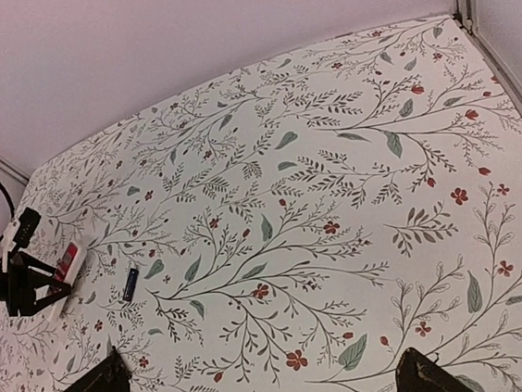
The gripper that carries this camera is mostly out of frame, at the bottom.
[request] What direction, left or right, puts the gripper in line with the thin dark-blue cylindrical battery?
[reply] Left.
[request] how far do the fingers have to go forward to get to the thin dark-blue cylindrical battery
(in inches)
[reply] 9.3 in.
